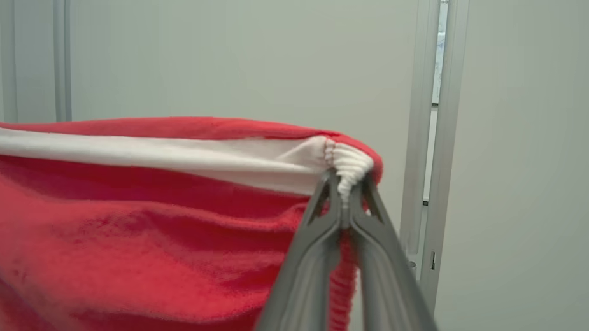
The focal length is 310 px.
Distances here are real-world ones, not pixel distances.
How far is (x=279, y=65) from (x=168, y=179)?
1.374ft

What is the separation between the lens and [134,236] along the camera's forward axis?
0.575ft

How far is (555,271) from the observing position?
1.276ft

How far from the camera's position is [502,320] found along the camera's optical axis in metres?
0.435

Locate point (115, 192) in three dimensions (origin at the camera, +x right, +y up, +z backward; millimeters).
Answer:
(-97, -15, -185)

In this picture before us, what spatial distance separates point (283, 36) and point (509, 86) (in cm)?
35.9

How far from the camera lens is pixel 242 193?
151 millimetres

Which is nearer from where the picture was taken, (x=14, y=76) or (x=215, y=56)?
(x=215, y=56)

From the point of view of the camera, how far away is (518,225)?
15.74 inches

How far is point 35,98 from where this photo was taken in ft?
3.061

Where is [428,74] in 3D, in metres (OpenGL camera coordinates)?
(0.196, 0.134, -0.433)

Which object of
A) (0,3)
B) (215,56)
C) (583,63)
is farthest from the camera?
(0,3)

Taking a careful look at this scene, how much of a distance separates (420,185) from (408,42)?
8.43 inches

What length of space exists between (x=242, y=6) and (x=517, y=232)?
0.573 m

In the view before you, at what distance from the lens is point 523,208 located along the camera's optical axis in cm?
39.3

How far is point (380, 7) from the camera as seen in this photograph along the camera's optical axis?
1.477ft

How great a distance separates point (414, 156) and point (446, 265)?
17.3cm

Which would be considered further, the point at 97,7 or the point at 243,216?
the point at 97,7

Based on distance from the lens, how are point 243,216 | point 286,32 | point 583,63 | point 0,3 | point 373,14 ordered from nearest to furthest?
point 243,216 < point 583,63 < point 373,14 < point 286,32 < point 0,3

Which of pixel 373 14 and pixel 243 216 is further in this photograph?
pixel 373 14

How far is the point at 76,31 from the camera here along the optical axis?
0.821m

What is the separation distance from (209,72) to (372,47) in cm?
32.7

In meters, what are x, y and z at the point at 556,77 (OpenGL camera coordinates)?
(0.337, 0.113, -0.357)
